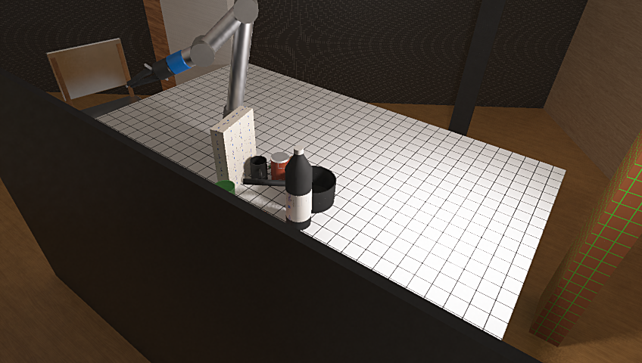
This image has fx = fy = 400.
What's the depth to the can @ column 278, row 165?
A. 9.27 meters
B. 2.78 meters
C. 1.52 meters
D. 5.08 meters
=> C
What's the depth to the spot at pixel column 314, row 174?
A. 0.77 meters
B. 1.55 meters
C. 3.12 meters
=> B
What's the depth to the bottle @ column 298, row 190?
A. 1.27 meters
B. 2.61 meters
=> A
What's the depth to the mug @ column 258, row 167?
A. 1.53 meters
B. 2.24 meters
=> A
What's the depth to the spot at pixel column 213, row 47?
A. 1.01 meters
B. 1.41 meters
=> B
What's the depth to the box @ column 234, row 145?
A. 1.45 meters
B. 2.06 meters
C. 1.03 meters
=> A
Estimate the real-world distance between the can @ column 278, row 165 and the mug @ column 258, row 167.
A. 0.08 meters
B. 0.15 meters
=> A
